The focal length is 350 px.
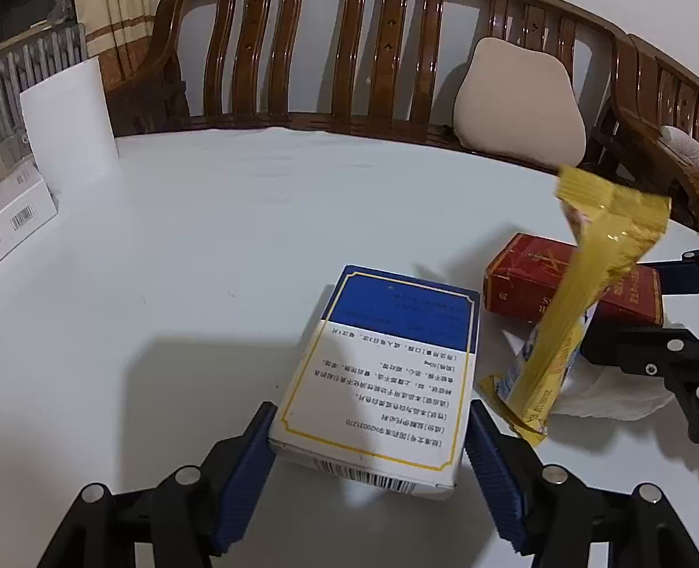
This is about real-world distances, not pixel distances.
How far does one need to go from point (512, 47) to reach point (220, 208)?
3.455 ft

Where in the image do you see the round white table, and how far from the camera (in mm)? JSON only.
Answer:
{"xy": [204, 277], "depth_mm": 186}

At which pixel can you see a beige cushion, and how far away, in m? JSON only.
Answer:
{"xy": [522, 100], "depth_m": 0.802}

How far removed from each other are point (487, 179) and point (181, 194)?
10.23 inches

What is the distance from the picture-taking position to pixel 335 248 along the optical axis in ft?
0.675

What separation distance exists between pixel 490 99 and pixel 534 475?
0.992 m

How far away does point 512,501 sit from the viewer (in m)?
0.062

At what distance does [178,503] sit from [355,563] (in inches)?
2.71

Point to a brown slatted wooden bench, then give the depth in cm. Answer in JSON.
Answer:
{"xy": [375, 49], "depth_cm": 91.7}

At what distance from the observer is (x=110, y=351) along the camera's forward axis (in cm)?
14.8

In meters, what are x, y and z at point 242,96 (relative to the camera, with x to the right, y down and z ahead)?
(-0.377, -0.654, 1.048)

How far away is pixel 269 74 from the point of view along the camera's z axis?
3.294 feet

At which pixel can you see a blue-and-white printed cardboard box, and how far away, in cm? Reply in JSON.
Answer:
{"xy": [392, 368], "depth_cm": 11.4}

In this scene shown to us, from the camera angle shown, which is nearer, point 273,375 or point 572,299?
point 572,299

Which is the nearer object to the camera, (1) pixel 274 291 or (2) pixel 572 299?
(2) pixel 572 299

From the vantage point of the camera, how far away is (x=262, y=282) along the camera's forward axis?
18.4 centimetres

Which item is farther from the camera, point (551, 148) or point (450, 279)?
point (551, 148)

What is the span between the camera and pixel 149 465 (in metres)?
0.110

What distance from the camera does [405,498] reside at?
0.108 m

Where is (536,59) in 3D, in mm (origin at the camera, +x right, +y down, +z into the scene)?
(549, -709, 792)

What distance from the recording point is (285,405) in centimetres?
10.6

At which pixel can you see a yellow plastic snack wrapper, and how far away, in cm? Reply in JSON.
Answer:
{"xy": [574, 299], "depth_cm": 10.2}
